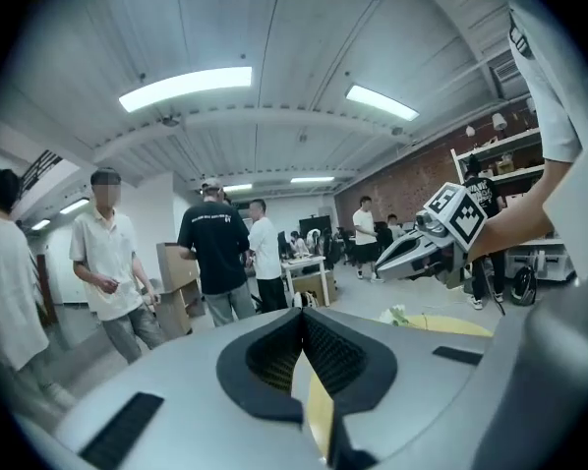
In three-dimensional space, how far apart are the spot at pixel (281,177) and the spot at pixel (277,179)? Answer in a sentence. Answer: The vector from the spot at pixel (281,177) to the spot at pixel (277,179) has a length of 0.13 m.
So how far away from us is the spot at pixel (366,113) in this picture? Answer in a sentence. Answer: The camera sees the spot at pixel (366,113) at a depth of 1.88 m.
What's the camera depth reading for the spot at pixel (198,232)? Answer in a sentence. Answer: By my estimate, the spot at pixel (198,232) is 0.98 m from the camera.
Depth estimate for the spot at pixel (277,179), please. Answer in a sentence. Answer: From the viewpoint of this photo, the spot at pixel (277,179) is 3.86 m away.
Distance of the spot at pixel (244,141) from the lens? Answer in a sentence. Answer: From the viewpoint of this photo, the spot at pixel (244,141) is 2.32 m away.
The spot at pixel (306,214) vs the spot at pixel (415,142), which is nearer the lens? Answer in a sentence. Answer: Of the spot at pixel (306,214) and the spot at pixel (415,142), the one in front from the camera's view is the spot at pixel (415,142).
